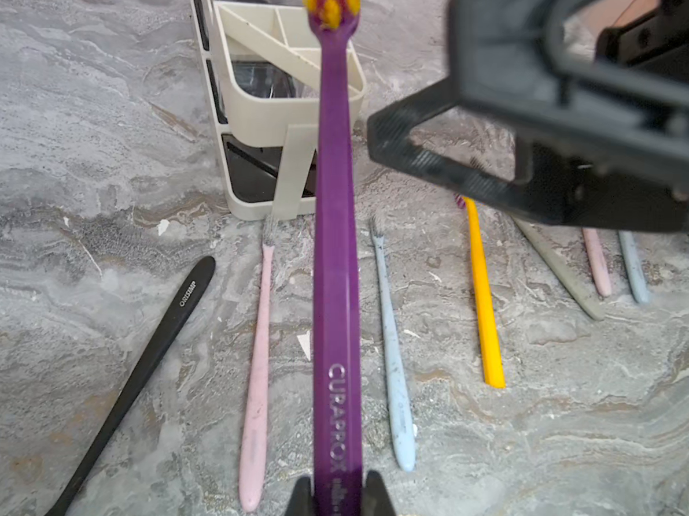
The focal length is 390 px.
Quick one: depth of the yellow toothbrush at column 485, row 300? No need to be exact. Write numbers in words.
thirty-two centimetres
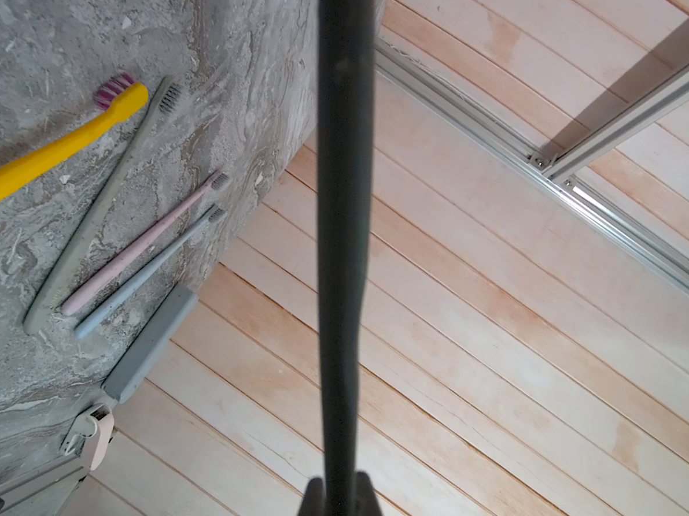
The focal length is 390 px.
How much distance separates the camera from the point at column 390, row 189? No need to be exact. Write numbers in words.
sixty-eight centimetres
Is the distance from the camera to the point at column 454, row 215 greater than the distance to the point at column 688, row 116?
yes
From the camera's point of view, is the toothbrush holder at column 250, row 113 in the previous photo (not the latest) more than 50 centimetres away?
no
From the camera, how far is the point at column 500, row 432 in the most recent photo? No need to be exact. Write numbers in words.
sixty-three centimetres
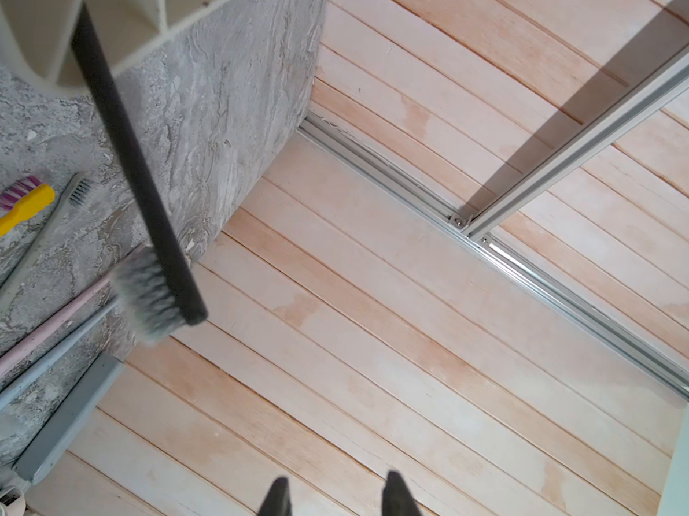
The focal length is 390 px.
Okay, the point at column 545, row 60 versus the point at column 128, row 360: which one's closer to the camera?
the point at column 545, row 60
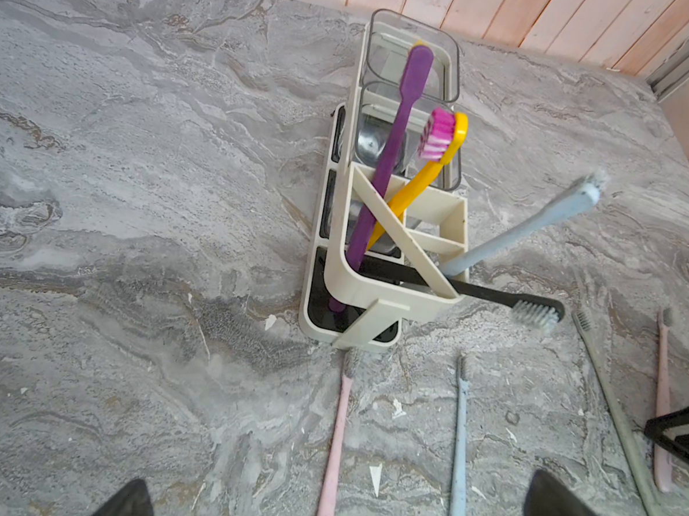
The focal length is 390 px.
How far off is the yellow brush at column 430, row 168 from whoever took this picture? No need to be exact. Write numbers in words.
nineteen centimetres
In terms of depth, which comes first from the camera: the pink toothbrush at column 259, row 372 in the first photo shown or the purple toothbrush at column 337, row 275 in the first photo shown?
the purple toothbrush
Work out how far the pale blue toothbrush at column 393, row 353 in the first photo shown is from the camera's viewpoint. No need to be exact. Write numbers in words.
twenty-eight centimetres
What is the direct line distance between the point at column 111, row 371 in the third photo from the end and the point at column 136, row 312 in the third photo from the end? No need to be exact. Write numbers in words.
eight centimetres
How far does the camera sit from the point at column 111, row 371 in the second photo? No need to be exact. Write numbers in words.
forty-three centimetres
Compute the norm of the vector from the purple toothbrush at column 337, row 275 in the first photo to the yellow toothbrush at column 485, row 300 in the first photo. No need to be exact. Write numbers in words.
twenty-six centimetres
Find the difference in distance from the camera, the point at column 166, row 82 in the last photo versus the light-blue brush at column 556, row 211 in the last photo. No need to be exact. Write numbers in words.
nineteen centimetres
